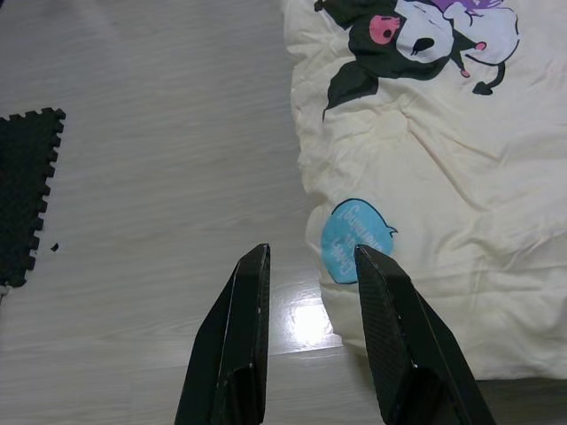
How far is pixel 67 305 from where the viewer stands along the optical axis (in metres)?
0.882

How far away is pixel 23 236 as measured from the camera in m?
0.972

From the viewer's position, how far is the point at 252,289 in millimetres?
86

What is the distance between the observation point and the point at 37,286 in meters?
0.913

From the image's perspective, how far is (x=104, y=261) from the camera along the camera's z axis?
890 millimetres

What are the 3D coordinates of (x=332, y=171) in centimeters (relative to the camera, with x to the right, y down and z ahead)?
(5.1, -4.3, 38.7)

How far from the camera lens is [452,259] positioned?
0.303 m

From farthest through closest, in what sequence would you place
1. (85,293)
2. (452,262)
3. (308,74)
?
(85,293) → (308,74) → (452,262)

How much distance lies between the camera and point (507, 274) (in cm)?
29.6

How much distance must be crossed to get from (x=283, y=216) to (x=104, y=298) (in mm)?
465

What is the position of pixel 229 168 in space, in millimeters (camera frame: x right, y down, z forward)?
(-141, -111, 936)

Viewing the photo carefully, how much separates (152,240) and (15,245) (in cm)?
40.3

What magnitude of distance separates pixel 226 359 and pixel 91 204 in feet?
3.342

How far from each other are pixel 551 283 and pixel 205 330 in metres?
0.315

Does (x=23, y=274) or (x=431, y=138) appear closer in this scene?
(x=431, y=138)

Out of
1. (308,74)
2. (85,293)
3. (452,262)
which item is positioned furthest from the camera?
(85,293)

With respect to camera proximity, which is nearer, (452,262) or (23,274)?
(452,262)

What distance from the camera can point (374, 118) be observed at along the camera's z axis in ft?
1.252

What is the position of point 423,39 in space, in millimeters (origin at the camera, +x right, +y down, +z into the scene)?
(150, -187, 393)

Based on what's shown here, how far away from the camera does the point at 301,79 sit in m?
0.464

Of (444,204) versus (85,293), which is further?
(85,293)

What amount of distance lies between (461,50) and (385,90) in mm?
87

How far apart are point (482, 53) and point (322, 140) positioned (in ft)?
0.607
